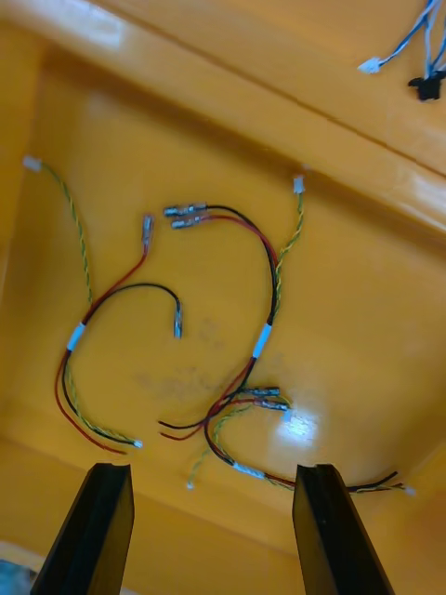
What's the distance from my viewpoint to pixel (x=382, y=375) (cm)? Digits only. 22.1
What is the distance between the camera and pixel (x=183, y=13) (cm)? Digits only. 10.7
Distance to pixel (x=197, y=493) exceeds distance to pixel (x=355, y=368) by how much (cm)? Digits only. 6.0
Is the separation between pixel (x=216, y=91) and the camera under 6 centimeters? No.
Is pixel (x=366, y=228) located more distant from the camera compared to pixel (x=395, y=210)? Yes.
